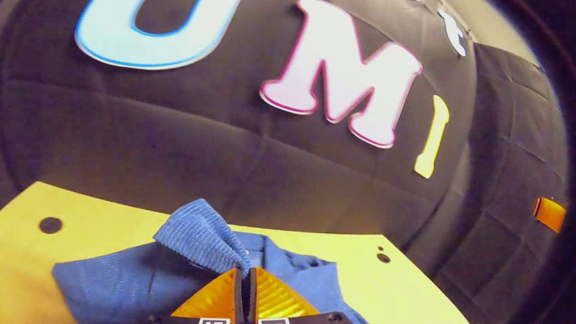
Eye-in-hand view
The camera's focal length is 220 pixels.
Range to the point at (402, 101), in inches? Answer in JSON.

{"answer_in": 21.1}

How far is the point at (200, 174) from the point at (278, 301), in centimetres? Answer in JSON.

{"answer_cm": 35.2}

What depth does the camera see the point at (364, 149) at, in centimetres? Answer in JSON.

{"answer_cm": 53.4}

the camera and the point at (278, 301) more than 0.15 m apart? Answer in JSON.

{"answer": false}

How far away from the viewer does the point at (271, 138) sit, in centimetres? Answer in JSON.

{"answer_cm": 42.6}

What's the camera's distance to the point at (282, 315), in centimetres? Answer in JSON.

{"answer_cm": 7.5}

